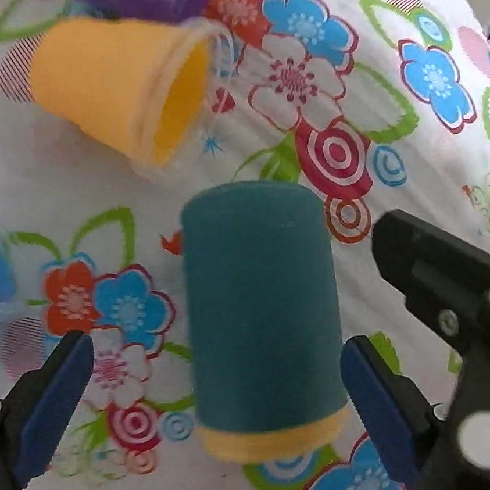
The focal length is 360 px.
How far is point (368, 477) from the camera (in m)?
0.17
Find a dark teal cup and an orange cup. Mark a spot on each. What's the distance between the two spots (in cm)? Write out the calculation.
Dark teal cup: pixel (264, 311), depth: about 12.7 cm
Orange cup: pixel (128, 80), depth: about 12.4 cm
Offset in the image plane: about 10.0 cm
Depth offset = 12.7 - 12.4 = 0.3 cm
Straight-line distance = sqrt(offset in the image plane^2 + depth offset^2) = sqrt(10.0^2 + 0.3^2) = 10.0 cm
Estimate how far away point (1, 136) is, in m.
0.18
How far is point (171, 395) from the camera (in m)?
0.17
